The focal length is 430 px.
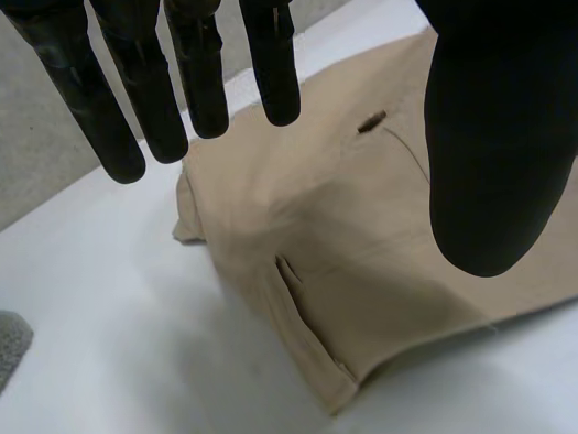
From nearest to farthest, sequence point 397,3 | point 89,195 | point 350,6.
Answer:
1. point 89,195
2. point 397,3
3. point 350,6

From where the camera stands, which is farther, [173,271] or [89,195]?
[89,195]

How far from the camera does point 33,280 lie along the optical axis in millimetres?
338

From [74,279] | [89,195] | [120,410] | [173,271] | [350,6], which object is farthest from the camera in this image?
[350,6]

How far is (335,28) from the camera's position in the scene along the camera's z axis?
712mm

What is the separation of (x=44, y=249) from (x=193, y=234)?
20.2 cm

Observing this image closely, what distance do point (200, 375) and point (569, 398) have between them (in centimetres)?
13.2

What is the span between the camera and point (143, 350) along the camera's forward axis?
207 mm

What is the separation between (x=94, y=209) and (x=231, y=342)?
12.02 inches

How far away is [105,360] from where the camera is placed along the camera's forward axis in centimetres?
21.2

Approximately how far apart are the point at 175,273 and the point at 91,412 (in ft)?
0.298

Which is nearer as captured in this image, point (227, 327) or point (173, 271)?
point (227, 327)

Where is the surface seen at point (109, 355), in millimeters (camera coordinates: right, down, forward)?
(-92, 71, 214)

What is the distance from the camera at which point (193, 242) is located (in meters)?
0.281

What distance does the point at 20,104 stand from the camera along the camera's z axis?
544 mm

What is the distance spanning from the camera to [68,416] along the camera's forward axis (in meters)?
0.188

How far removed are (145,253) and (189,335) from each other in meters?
0.108

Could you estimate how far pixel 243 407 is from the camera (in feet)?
0.523

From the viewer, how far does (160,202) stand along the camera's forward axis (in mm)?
366

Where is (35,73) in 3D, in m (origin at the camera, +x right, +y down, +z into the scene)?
(-0.330, -0.187, 0.551)

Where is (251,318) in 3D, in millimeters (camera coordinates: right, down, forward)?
(-18, 47, 199)

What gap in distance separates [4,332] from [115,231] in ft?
0.401

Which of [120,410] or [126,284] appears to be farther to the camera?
[126,284]
